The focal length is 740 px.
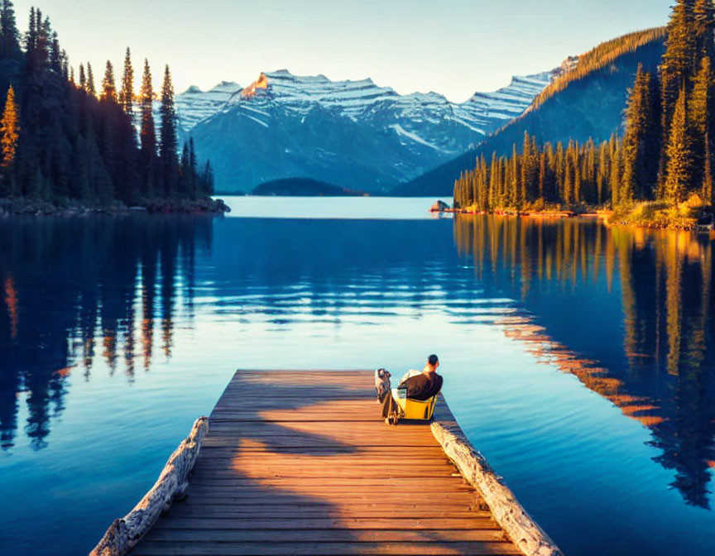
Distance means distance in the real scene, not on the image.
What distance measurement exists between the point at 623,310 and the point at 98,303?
1049 inches

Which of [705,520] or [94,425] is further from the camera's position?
[94,425]

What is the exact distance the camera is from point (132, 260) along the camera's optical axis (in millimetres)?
59812

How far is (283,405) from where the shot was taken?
16.9 meters

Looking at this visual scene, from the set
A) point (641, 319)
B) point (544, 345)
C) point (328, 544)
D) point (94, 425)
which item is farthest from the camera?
point (641, 319)

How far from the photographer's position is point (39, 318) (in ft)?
106

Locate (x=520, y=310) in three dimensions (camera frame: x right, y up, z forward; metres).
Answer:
(8.20, -1.64, 36.91)

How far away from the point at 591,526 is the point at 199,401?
1123cm

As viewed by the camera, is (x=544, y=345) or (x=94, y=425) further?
(x=544, y=345)

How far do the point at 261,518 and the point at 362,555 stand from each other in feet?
5.85

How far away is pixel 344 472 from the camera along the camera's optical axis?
1254 centimetres

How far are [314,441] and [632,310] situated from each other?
27087 mm

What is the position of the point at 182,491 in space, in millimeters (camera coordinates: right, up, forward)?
(-2637, -3210, 11078)

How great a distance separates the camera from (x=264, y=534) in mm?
10086

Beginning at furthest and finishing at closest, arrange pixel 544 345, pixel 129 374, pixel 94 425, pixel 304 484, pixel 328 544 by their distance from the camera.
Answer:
1. pixel 544 345
2. pixel 129 374
3. pixel 94 425
4. pixel 304 484
5. pixel 328 544

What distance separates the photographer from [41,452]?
15.5 meters

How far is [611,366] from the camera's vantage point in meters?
24.8

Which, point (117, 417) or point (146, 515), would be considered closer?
point (146, 515)

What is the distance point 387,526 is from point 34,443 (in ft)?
30.8

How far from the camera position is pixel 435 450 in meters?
13.9

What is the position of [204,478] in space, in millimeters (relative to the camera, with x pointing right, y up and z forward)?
(-2532, -3328, 12195)

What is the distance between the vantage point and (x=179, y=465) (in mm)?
11445

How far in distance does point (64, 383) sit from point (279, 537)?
45.1 ft
